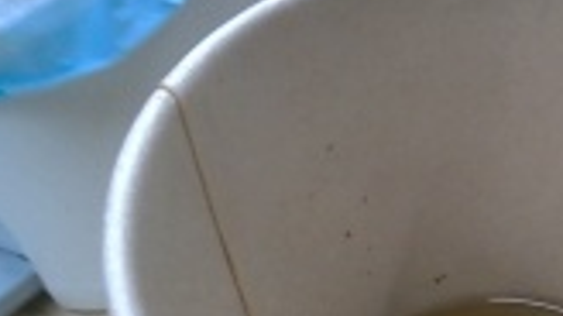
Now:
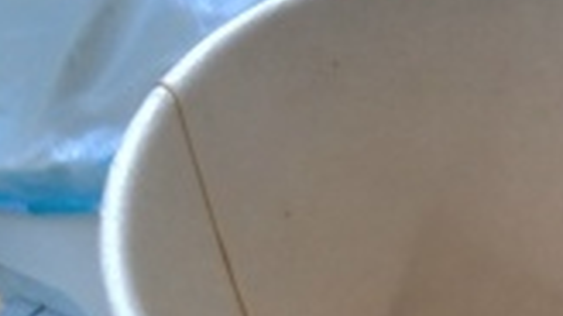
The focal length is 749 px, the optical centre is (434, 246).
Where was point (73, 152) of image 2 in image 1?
out of view
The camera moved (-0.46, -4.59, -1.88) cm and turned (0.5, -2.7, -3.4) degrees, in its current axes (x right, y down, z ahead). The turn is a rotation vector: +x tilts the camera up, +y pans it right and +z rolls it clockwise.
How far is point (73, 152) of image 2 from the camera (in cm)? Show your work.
Match in image 1: out of view, so can't triangulate
Depth ≈ 26.5 cm
